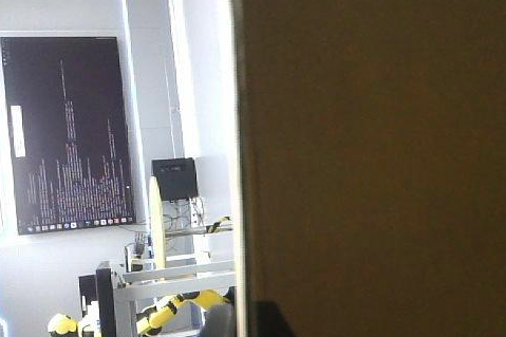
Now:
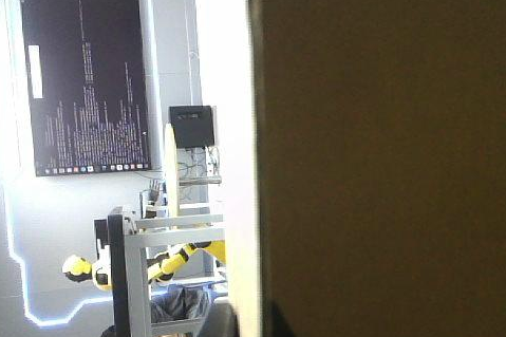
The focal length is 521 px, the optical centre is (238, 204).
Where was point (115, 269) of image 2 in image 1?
[104, 324]
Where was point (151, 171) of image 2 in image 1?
[136, 225]
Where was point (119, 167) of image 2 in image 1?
[103, 222]
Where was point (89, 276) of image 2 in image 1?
[75, 334]
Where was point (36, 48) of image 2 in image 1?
[18, 108]
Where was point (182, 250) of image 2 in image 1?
[169, 303]
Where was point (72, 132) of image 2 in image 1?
[55, 189]
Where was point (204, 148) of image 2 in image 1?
[188, 199]
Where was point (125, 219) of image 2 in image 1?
[112, 272]
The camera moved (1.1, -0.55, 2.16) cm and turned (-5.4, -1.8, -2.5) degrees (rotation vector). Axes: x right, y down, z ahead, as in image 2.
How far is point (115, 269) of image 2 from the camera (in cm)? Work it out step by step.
In image 1: (104, 324)
Lens distortion: small
Without the rotation = (104, 324) rotated by (5.4, 1.8, 2.5) degrees = (119, 267)
Shift in x = 119 - 115 = 4 px, too small to triangulate
Depth by eye ≈ 173.7 cm
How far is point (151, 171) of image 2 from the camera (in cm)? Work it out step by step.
In image 1: (136, 225)
Lens distortion: small
Without the rotation = (136, 225) rotated by (5.4, 1.8, 2.5) degrees = (153, 172)
Shift in x = 153 - 151 = 2 px, too small to triangulate
Depth by eye ≈ 604.3 cm
